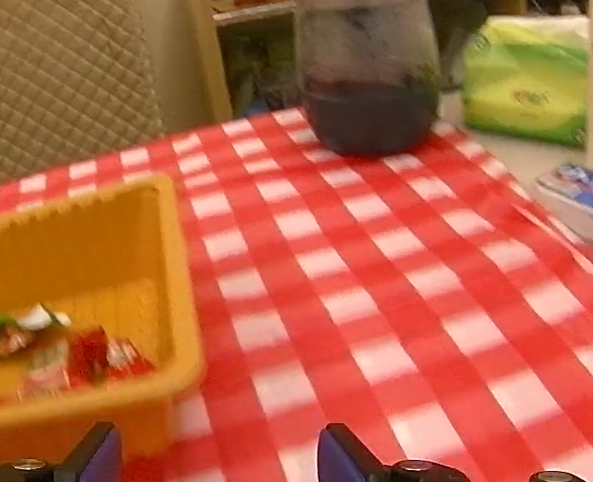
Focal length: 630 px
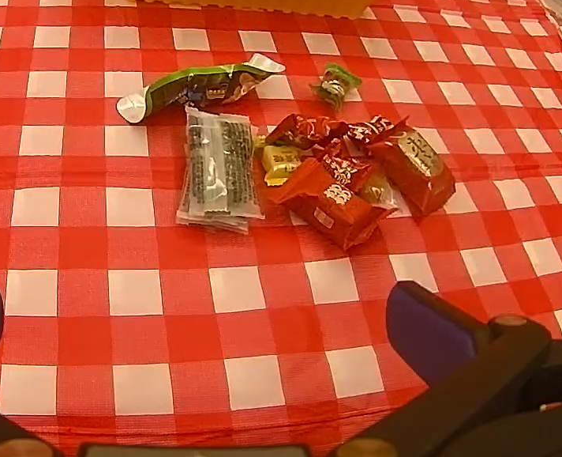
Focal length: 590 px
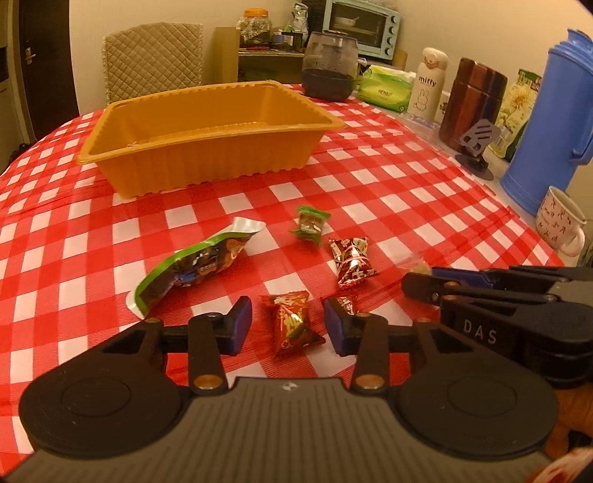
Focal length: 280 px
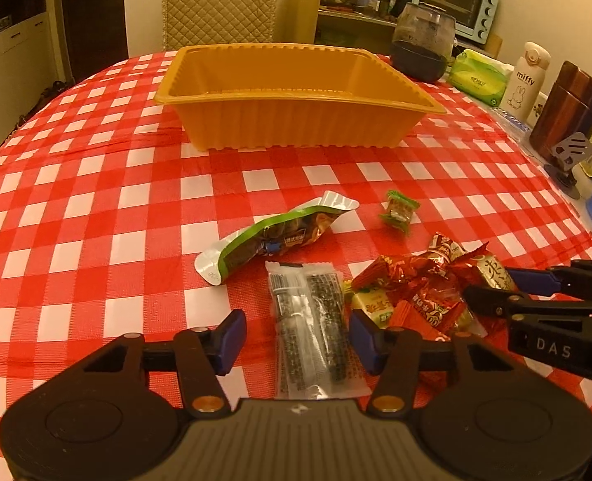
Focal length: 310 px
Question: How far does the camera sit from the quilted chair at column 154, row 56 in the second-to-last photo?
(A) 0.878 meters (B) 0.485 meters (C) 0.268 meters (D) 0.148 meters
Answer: (A) 0.878 meters

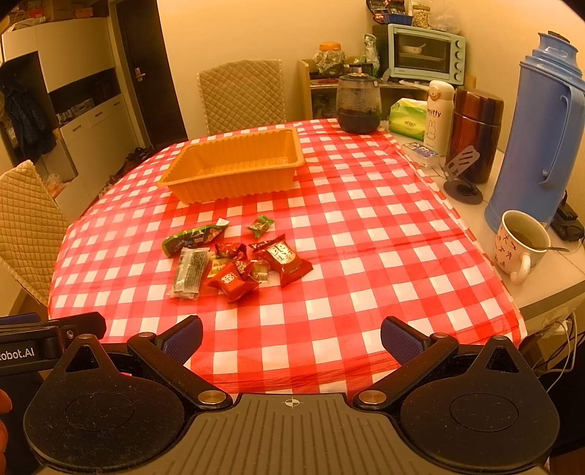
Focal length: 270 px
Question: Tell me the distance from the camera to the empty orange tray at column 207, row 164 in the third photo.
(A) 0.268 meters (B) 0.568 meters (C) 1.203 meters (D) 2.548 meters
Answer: (A) 0.268 meters

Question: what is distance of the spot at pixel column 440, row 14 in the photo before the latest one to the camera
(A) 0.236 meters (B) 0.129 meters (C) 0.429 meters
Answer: (C) 0.429 meters

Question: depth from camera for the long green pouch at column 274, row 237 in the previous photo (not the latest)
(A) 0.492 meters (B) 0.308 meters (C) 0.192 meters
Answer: (C) 0.192 meters

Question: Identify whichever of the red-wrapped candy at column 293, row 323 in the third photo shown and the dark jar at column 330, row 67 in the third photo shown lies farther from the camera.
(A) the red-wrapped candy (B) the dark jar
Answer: (B) the dark jar

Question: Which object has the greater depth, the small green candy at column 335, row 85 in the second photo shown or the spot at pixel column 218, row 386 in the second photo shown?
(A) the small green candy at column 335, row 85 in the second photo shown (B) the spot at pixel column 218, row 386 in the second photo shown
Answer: (A) the small green candy at column 335, row 85 in the second photo shown

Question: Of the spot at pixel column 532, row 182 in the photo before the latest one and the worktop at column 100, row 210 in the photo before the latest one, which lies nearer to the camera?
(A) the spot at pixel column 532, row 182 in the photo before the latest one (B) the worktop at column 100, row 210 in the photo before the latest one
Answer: (B) the worktop at column 100, row 210 in the photo before the latest one

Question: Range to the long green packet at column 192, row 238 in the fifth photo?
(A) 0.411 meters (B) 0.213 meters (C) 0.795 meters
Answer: (A) 0.411 meters

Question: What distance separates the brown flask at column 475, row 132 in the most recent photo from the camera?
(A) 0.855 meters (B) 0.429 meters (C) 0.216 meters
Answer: (B) 0.429 meters

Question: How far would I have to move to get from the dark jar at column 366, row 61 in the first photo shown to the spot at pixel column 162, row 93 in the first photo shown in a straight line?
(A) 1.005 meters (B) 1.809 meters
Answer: (A) 1.005 meters

